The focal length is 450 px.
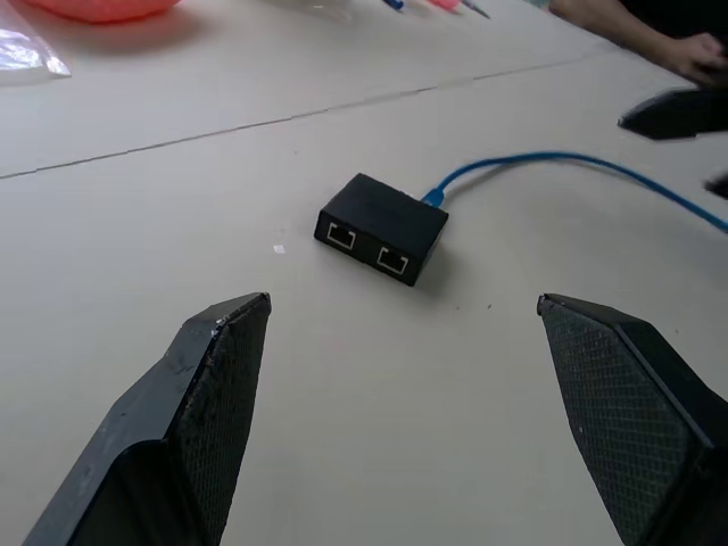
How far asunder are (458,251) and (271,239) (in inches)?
3.84

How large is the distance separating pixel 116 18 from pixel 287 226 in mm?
237

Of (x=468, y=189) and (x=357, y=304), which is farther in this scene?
(x=468, y=189)

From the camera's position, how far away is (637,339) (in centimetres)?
7.1

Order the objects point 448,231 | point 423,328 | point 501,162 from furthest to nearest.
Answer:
point 501,162 → point 448,231 → point 423,328

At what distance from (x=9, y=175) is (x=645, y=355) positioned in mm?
244

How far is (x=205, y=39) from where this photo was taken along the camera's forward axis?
0.344 m

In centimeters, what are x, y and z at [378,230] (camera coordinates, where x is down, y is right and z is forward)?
(-2.0, 0.6, 21.0)

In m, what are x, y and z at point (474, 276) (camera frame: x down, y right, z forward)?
(0.002, 0.055, 0.226)

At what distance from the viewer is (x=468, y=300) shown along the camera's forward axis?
0.213 metres

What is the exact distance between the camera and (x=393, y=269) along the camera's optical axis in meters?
0.212

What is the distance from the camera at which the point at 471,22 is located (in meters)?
0.561

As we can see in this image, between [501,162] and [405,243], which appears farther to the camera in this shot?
[501,162]

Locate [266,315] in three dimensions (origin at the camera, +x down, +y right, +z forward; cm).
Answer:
(0.9, -2.2, 10.0)

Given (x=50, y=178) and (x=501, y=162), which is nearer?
(x=50, y=178)

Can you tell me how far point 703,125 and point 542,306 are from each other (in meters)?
0.206

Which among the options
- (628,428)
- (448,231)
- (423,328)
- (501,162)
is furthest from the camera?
(501,162)

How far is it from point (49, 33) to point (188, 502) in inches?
13.64

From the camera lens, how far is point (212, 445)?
6.7cm

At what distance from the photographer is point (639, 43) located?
0.814 meters

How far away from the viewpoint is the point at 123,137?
0.770ft

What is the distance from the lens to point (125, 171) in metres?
0.215

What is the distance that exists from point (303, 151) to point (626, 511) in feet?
0.788
